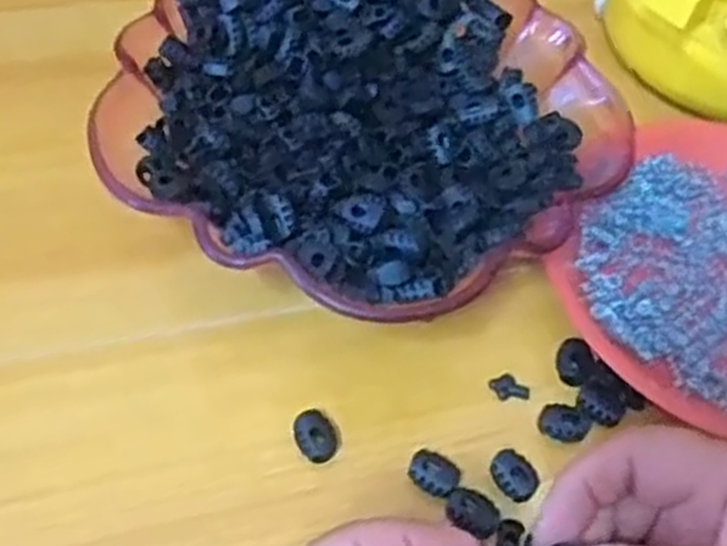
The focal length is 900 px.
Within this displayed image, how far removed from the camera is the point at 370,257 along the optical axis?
1.284 feet

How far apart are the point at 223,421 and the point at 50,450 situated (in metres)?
0.07

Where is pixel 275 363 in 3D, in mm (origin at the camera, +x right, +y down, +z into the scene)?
(-41, 42, 423)

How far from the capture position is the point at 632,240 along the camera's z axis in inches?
18.30

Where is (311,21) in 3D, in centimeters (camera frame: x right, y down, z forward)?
(-2.8, -13.3, 47.8)

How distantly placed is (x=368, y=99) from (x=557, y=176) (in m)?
0.11

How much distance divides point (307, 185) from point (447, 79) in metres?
0.12

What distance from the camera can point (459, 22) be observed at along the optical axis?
1.666 feet

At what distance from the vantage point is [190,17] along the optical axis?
0.48 metres

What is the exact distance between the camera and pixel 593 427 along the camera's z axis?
15.88 inches

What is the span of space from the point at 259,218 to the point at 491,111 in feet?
0.49

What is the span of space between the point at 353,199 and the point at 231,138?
0.07m

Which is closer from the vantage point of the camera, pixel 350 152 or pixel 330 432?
pixel 330 432

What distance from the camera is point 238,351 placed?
0.42 meters

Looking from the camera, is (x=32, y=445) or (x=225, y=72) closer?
(x=32, y=445)

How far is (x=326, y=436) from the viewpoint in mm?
392

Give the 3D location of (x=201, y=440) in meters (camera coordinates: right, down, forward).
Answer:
(-0.071, 0.073, 0.397)

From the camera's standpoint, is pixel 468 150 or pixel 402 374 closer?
pixel 402 374

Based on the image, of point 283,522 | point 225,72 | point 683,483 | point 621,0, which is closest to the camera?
point 683,483

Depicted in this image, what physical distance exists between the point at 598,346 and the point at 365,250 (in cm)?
11.4

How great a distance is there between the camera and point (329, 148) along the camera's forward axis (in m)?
0.45

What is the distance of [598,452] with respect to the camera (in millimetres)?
273

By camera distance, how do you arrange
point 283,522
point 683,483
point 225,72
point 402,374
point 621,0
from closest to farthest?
point 683,483 → point 283,522 → point 402,374 → point 225,72 → point 621,0
